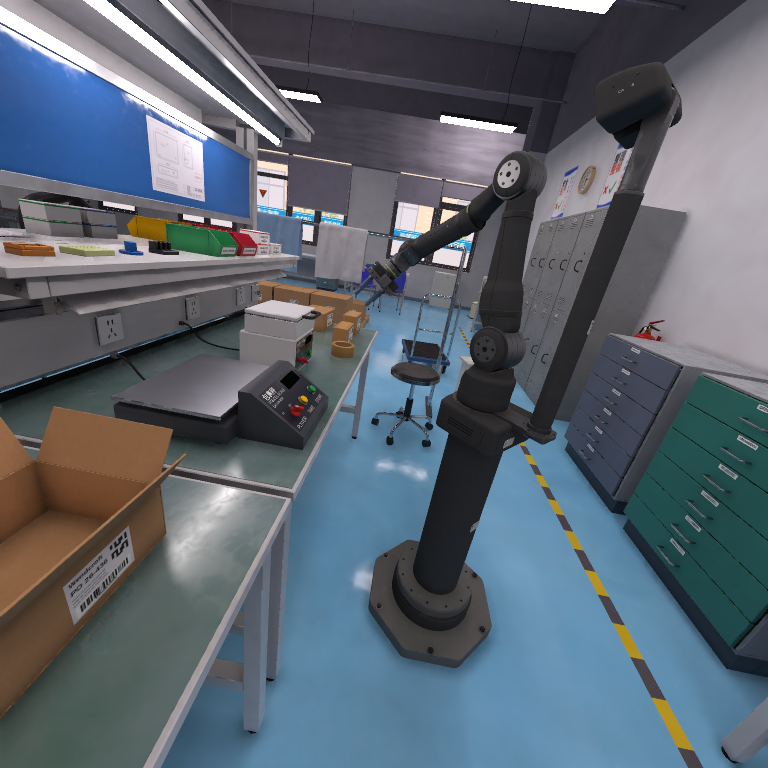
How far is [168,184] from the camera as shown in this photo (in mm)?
1200

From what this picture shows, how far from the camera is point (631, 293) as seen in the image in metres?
2.661

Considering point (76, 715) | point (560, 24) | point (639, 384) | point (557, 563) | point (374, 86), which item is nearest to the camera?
point (76, 715)

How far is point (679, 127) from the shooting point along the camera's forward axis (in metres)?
2.682

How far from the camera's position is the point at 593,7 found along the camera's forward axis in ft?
7.712

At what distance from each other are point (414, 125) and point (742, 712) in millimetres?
9399

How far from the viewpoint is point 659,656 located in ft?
4.064

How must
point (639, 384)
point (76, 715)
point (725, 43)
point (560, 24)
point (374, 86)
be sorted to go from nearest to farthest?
point (76, 715)
point (639, 384)
point (725, 43)
point (560, 24)
point (374, 86)

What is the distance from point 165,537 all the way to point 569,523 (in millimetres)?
1956

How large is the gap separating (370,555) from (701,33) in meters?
4.506

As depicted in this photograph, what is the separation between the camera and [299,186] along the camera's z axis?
323.47 inches

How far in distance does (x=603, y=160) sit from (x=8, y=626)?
5294 mm

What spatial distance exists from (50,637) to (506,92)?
7.351 meters

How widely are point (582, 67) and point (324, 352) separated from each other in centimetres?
651.3

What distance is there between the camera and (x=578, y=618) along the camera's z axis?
4.352 ft

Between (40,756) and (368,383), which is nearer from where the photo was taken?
(40,756)

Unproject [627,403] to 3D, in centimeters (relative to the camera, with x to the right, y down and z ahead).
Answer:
(141.5, 11.3, 193.7)

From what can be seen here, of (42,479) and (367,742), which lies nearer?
(42,479)

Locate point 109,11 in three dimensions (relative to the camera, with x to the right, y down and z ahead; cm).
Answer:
(-59.0, -80.0, 71.6)

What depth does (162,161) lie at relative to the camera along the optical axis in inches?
45.47

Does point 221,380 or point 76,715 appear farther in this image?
point 221,380

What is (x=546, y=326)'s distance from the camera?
11.207ft

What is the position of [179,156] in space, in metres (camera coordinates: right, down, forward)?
(-0.753, -0.837, 1.227)
